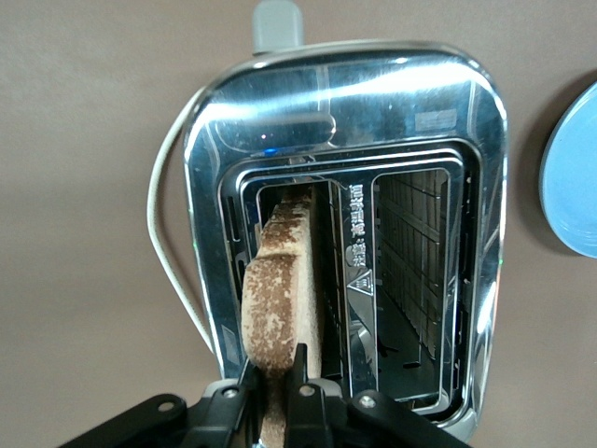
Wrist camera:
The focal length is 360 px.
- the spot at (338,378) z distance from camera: 0.202 metres.
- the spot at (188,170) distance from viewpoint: 0.156 metres.
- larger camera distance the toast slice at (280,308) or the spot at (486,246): The spot at (486,246).
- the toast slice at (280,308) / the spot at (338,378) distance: 0.091 metres.
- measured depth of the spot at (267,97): 0.148 metres.
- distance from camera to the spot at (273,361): 0.134 metres.
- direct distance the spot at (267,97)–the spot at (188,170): 0.045 metres.
